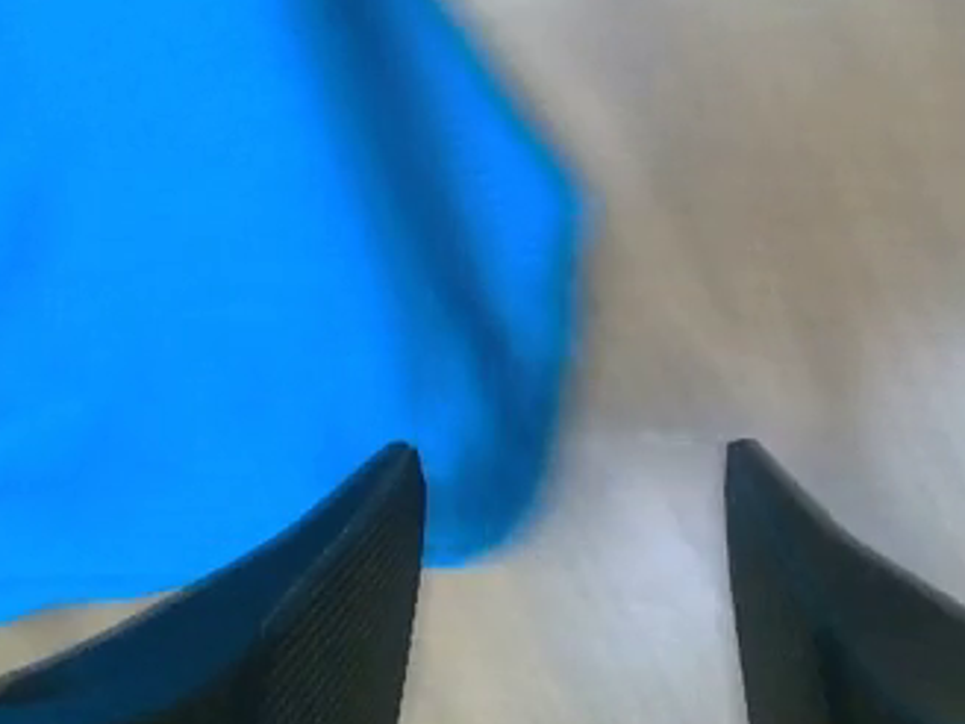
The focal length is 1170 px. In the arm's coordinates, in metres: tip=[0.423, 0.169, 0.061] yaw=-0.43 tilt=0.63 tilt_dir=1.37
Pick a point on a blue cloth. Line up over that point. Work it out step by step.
Blue cloth: at (107, 198)
Going straight down, the gripper lands at: (625, 365)
Error right in the image ~ -0.079 m
Error up in the image ~ 0.030 m
Image right, in the arm's axes = (cos(yaw), sin(yaw)) = (cos(-0.43), sin(-0.43)) = (0.909, -0.417)
Image up, in the arm's axes = (-sin(yaw), cos(yaw)) = (0.417, 0.909)
Move = error right * image right + error up * image up = -0.079 * (0.909, -0.417) + 0.030 * (0.417, 0.909) = (-0.059, 0.060) m
Target = tip + move = (0.423, 0.169) + (-0.059, 0.060) = (0.364, 0.229) m
Distance to move = sqrt((-0.059)**2 + 0.060**2) = 0.084 m
Lined up to begin with (within 0.02 m)? 0.084 >= 0.02, so no
